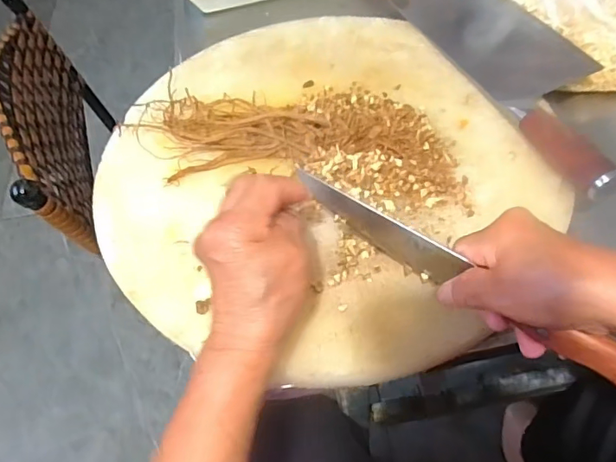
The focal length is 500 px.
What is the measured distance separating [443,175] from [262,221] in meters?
0.19

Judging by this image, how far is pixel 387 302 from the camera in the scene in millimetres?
351

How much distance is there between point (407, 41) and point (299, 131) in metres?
0.18

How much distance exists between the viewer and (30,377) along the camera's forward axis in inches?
38.74

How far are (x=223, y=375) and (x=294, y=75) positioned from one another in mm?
332

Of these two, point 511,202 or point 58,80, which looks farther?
point 58,80

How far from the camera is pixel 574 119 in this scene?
492 millimetres

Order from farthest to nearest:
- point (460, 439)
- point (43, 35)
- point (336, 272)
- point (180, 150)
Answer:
point (460, 439)
point (43, 35)
point (180, 150)
point (336, 272)

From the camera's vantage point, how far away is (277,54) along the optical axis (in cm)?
53.0

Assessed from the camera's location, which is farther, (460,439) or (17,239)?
(17,239)

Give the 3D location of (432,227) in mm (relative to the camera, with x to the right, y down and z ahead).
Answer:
(97, -2, 385)

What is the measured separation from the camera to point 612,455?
0.43m

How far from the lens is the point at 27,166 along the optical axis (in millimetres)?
486

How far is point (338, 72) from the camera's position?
50.3cm

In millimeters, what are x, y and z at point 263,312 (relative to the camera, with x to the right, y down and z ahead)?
(-25, 46, 279)

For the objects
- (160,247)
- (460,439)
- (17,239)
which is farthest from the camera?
(17,239)

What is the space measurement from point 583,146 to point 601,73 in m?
0.14

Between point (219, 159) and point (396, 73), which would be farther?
point (396, 73)

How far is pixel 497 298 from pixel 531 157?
7.30 inches

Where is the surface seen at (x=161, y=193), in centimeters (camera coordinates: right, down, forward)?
(-12.6, -3.2, 43.4)

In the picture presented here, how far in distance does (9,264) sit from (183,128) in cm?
88.0

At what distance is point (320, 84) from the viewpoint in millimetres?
494

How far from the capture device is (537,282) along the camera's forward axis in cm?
26.2
